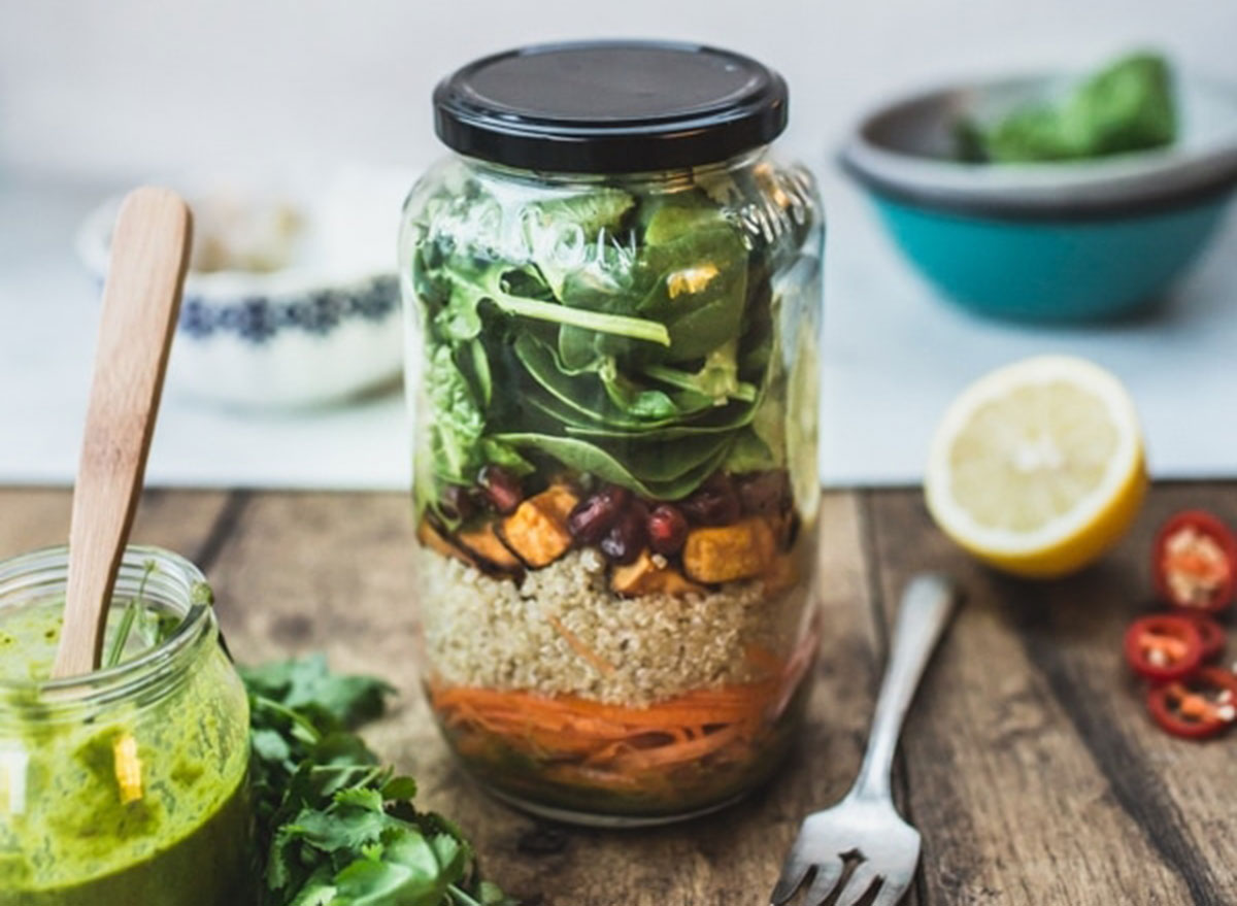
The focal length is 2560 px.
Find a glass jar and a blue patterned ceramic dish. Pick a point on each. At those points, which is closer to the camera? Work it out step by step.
Glass jar: pixel (617, 426), depth ≈ 56.4 cm
Blue patterned ceramic dish: pixel (286, 315), depth ≈ 81.1 cm
Compare the depths: 56.4 < 81.1
Answer: glass jar
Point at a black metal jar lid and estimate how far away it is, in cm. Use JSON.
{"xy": [610, 105], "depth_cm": 56.3}
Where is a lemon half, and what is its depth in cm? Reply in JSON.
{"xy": [1038, 467], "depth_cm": 70.8}
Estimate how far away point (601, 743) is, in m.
0.596
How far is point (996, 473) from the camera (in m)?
0.717
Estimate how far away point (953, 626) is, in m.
0.705
